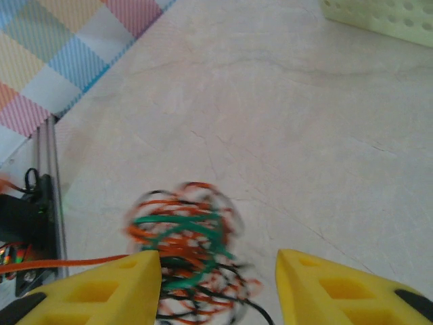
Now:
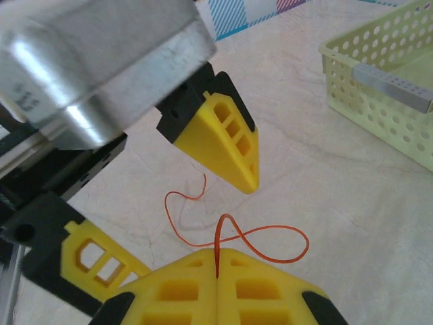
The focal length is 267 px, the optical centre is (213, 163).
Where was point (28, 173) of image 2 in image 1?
moved
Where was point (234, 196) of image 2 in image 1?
[241, 153]
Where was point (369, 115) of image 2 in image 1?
[375, 12]
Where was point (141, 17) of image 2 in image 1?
out of view
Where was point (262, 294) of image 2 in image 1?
on the gripper
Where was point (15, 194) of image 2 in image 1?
moved
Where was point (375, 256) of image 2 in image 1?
[408, 180]
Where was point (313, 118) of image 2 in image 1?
[310, 39]
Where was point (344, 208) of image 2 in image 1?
[363, 133]
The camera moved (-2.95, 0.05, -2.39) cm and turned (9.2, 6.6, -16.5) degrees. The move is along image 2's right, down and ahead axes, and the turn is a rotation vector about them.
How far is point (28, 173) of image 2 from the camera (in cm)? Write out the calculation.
Same point in image 1: it moved, so can't triangulate
Depth by eye: about 10.2 cm
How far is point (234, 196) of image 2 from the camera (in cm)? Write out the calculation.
Same point in image 1: (241, 153)
Lens distortion: small
Corrected for the turn = (241, 153) rotated by (-9.2, -6.6, 16.5) degrees = (206, 199)
Shift in x = 206 - 234 = -28 px
Pixels from centre = 206 - 213 = -7 px
Depth = (focal length * move right - pixels from centre * move ahead) / shift = (267 * (-2.95) - (-7) * (-2.39)) / (-28) = (-787.65 - 16.73) / (-28) = -804.38 / (-28) = 28.7 cm
